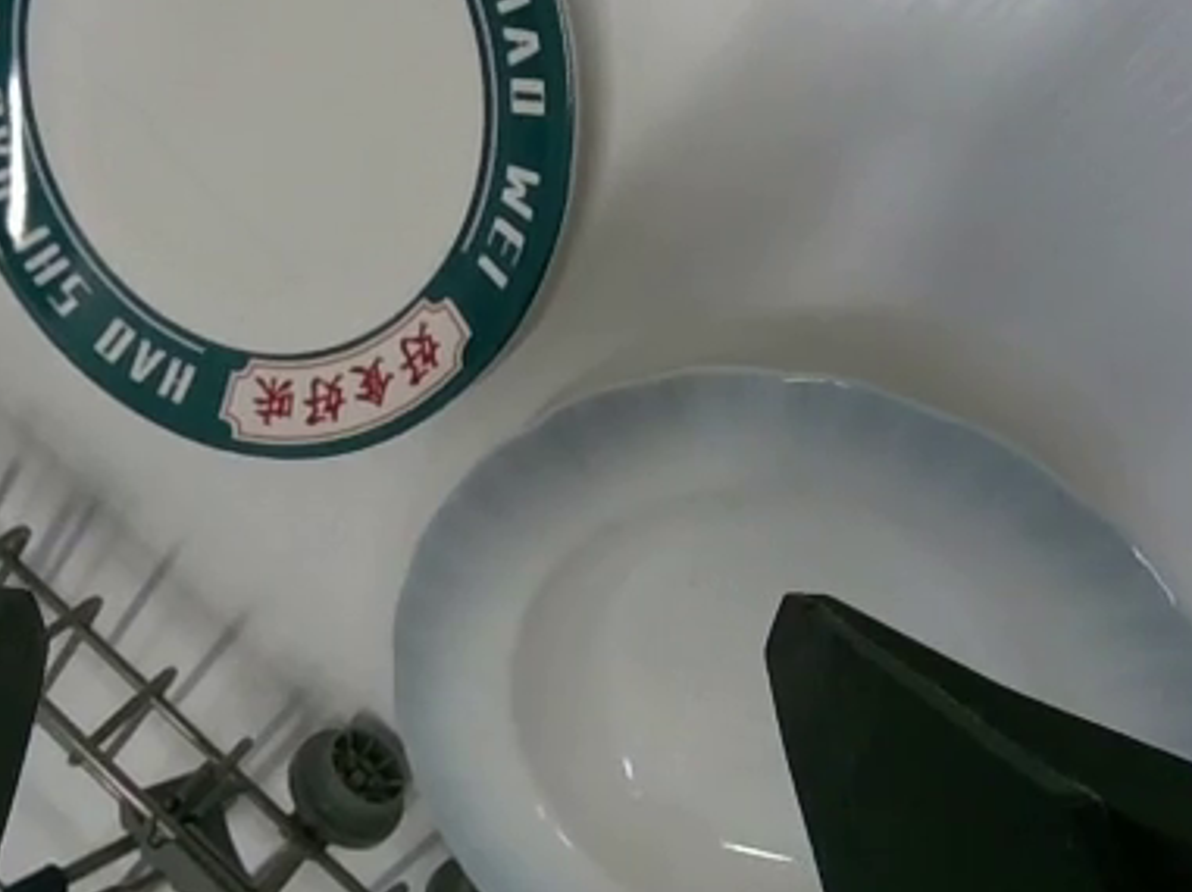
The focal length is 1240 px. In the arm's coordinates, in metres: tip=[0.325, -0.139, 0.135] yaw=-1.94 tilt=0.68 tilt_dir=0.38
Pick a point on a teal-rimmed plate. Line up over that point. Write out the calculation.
Teal-rimmed plate: at (254, 48)
Going straight down, the gripper lands at: (723, 315)
Gap right in the picture ≈ -0.117 m
Gap up in the picture ≈ 0.053 m
Picture right, in the arm's axes = (cos(yaw), sin(yaw)) = (cos(-1.94), sin(-1.94)) = (-0.361, -0.933)
Picture up, in the arm's axes = (-sin(yaw), cos(yaw)) = (0.933, -0.361)
Move = gap right × picture right + gap up × picture up = -0.117 × (-0.361, -0.933) + 0.053 × (0.933, -0.361) = (0.092, 0.090) m
Goal = tip + move = (0.325, -0.139) + (0.092, 0.090) = (0.417, -0.049) m
Length of the move = √(0.092² + 0.090²) = 0.129 m
Lined up already (within 0.02 m)? 0.129 ≥ 0.02, so no
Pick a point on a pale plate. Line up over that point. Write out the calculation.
Pale plate: at (661, 690)
Going straight down, the gripper lands at: (723, 315)
Gap right in the picture ≈ -0.008 m
Gap up in the picture ≈ -0.099 m
Picture right, in the arm's axes = (cos(yaw), sin(yaw)) = (cos(-1.94), sin(-1.94)) = (-0.361, -0.933)
Picture up, in the arm's axes = (-sin(yaw), cos(yaw)) = (0.933, -0.361)
Move = gap right × picture right + gap up × picture up = -0.008 × (-0.361, -0.933) + (-0.099) × (0.933, -0.361) = (-0.089, 0.043) m
Goal = tip + move = (0.325, -0.139) + (-0.089, 0.043) = (0.236, -0.096) m
Length of the move = √((-0.089)² + 0.043²) = 0.099 m
Lined up already (within 0.02 m)? 0.099 ≥ 0.02, so no
